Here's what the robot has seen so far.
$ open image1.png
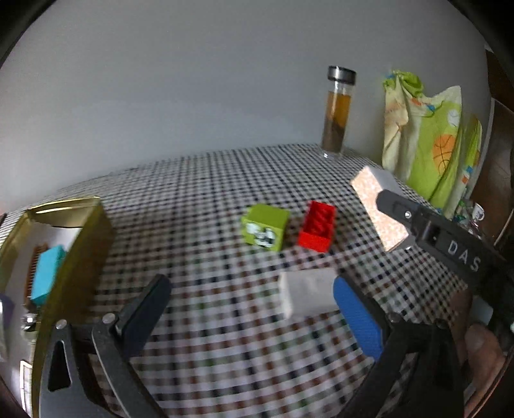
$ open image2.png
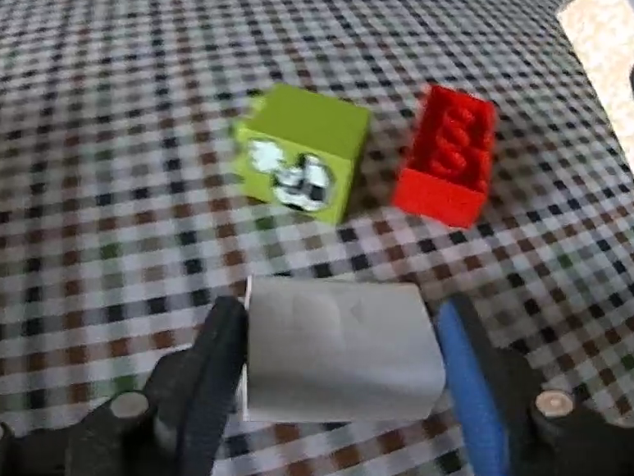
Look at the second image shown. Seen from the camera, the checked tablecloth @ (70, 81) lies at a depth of 8.5 inches.
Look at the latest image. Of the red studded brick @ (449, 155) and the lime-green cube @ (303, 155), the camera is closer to the lime-green cube.
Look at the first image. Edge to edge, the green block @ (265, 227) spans 1.7 inches.
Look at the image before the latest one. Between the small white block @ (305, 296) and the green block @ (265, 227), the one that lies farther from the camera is the green block.
